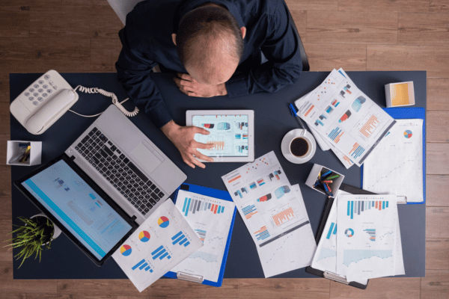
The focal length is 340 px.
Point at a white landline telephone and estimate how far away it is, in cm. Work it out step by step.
Pixel: (52, 102)
Opposite edges: (10, 107), (126, 99)
Apparent size = sqrt((126 - 10)^2 + (107 - 99)^2) = 116 px
Physical size: about 39.6 cm
Distance = focal length * physical size / apparent size = 340 * 39.6 / 116 = 116.1 cm
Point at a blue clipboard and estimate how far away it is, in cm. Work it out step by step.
Pixel: (215, 195)
Opposite edges: (206, 187), (213, 285)
Apparent size = sqrt((213 - 206)^2 + (285 - 187)^2) = 98 px
Physical size: about 35.2 cm
Distance = focal length * physical size / apparent size = 340 * 35.2 / 98 = 122.1 cm
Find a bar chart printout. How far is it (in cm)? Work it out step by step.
Pixel: (206, 231)
Opposite edges: (204, 279), (205, 196)
Apparent size = sqrt((205 - 204)^2 + (279 - 196)^2) = 83 px
Physical size: about 29.5 cm
Distance = focal length * physical size / apparent size = 340 * 29.5 / 83 = 120.8 cm
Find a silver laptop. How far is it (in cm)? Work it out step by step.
Pixel: (126, 164)
Opposite edges: (87, 128), (164, 200)
Apparent size = sqrt((164 - 87)^2 + (200 - 128)^2) = 105 px
Physical size: about 36.9 cm
Distance = focal length * physical size / apparent size = 340 * 36.9 / 105 = 119.5 cm
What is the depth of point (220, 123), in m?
1.187
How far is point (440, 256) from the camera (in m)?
1.783
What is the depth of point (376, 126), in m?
1.195
